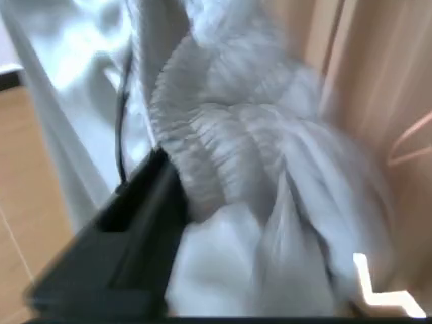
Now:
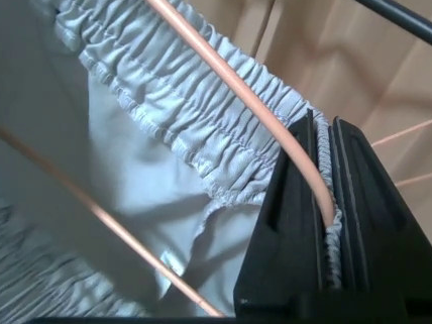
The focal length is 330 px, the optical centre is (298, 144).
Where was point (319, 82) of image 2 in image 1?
[420, 17]
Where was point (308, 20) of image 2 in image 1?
out of view
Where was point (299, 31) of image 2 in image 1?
out of view
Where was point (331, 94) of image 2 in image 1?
out of view
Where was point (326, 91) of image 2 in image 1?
[429, 26]
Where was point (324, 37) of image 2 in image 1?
out of view
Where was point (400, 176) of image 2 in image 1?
out of view
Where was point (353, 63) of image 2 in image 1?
out of view
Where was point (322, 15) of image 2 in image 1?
out of view
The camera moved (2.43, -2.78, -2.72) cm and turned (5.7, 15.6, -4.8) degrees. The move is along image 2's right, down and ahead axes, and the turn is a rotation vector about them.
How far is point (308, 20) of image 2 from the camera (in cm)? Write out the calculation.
Same point in image 1: out of view, so can't triangulate
Estimated depth ≈ 62.4 cm
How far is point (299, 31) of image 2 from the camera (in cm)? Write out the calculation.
Same point in image 1: out of view, so can't triangulate
Estimated depth ≈ 64.5 cm
